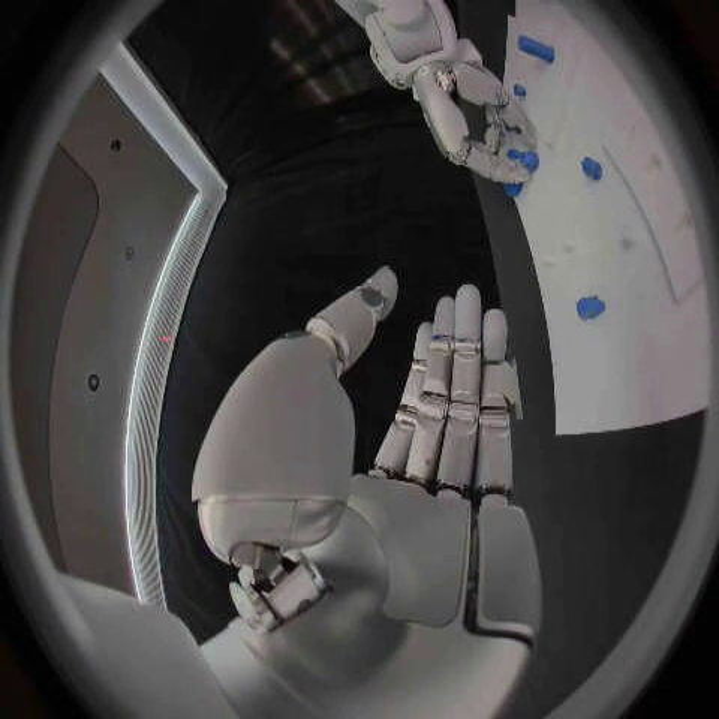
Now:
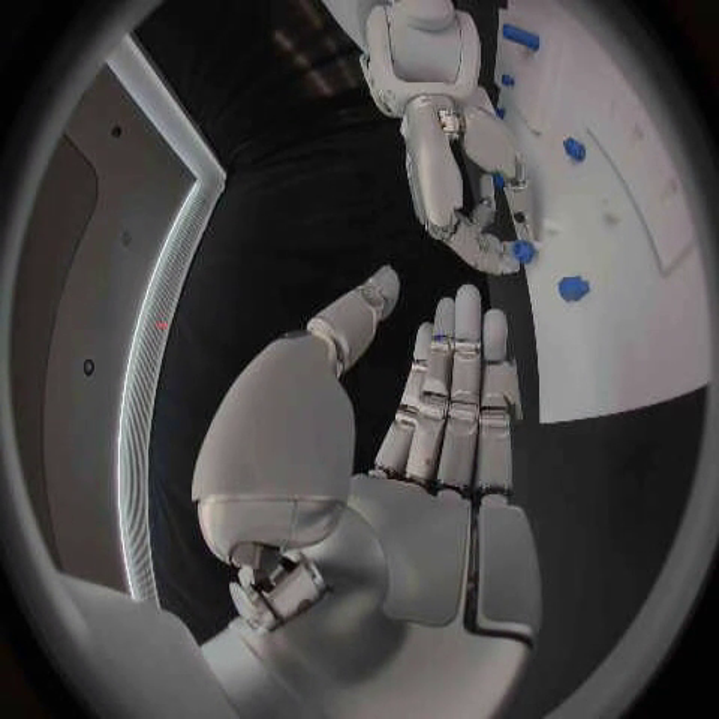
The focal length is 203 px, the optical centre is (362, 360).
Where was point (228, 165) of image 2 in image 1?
[229, 177]
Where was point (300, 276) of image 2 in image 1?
[304, 287]
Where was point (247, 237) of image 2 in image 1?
[250, 249]
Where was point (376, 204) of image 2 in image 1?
[379, 211]
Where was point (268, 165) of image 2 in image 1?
[269, 175]
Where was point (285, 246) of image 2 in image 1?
[288, 257]
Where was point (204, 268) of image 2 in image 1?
[207, 281]
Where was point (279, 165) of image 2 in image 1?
[279, 175]
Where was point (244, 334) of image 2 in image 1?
[250, 347]
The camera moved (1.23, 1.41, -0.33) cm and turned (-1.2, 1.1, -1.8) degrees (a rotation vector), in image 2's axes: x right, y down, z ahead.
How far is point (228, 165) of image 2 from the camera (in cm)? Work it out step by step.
Same point in image 1: (229, 177)
Lens distortion: too large to triangulate
Depth ≈ 125.1 cm
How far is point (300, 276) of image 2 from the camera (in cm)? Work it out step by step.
Same point in image 1: (304, 287)
Lens distortion: too large to triangulate
Depth ≈ 84.3 cm
